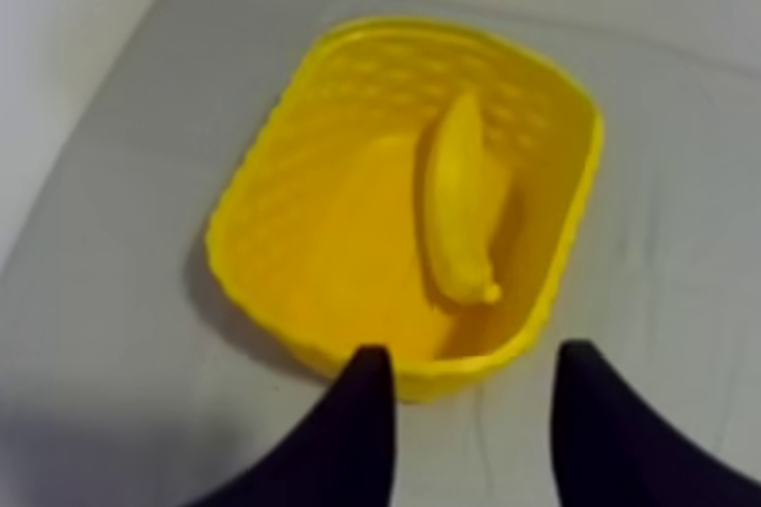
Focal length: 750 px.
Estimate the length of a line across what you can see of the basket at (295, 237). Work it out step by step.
Real span ≈ 19.6 cm
Opposite edges: (249, 150), (568, 260)
Span in the image = √((568 − 249)² + (260 − 150)²) = 337 px
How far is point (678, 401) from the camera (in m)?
0.491
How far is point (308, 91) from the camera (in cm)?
47.0
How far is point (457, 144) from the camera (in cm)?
53.2
